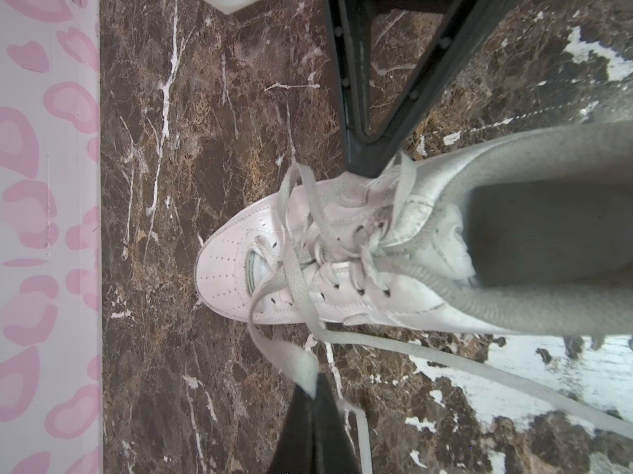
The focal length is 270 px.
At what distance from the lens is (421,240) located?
101 millimetres

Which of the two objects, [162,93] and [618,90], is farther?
[162,93]

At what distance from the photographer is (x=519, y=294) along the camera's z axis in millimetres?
95

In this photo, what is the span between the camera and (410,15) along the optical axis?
198mm

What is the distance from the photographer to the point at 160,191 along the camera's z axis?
0.976ft

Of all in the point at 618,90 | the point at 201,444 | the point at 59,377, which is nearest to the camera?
the point at 618,90

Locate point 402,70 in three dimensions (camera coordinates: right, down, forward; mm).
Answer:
(64, -116, 201)

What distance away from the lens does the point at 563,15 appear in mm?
166

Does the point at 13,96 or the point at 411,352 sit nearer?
the point at 411,352

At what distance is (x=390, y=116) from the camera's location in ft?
0.32

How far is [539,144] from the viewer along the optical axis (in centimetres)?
9.6

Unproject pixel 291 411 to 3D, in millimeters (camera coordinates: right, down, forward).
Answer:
(-7, 46, 75)

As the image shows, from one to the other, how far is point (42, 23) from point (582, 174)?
21.02 inches

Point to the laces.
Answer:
(294, 263)

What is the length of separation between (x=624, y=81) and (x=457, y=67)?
0.15 m

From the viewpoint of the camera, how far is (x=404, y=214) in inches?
4.04

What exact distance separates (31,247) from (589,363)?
0.53 m

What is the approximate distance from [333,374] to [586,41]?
26.7 cm
